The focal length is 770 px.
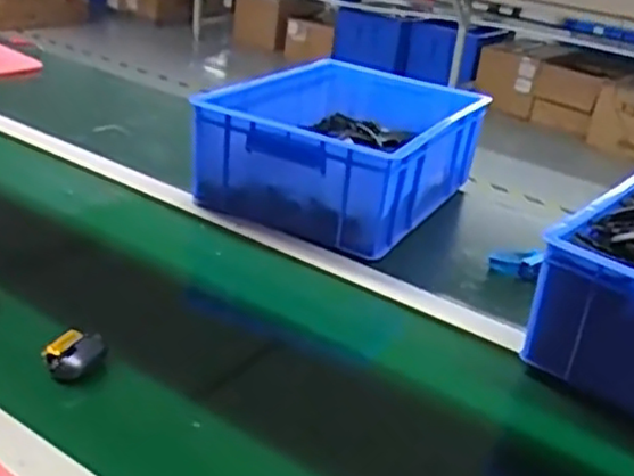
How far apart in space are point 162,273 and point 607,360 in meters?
0.581

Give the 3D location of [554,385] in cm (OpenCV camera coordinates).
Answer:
(23.9, 14.8, 76.6)

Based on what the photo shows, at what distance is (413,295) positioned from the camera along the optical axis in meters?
0.913

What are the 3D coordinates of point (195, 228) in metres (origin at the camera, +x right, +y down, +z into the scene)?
(-0.157, -0.013, 0.996)

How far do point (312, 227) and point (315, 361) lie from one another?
166 millimetres

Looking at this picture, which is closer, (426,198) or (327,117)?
(426,198)

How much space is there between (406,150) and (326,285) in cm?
19.6

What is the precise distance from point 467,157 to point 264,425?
485mm

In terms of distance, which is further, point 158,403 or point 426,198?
point 426,198

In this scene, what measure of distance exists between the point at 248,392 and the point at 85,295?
2.262 feet

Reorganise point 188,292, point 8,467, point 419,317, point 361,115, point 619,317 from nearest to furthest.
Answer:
point 8,467 < point 619,317 < point 419,317 < point 188,292 < point 361,115

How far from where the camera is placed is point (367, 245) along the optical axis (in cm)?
93.7

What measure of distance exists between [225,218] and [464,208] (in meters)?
0.389

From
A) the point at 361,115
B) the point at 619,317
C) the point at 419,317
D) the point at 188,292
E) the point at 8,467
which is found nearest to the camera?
the point at 8,467

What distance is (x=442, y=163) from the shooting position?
1.063 metres

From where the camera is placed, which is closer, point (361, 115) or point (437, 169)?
point (437, 169)

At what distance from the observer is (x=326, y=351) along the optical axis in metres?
0.948

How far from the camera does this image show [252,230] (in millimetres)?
990

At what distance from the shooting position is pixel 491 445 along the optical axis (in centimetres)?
80.2

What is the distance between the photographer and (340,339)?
3.087 ft

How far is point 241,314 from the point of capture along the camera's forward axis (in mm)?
988

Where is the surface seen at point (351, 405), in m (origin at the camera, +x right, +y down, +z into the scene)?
(0.041, 0.202, 0.922)

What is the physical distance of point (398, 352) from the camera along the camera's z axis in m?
0.898
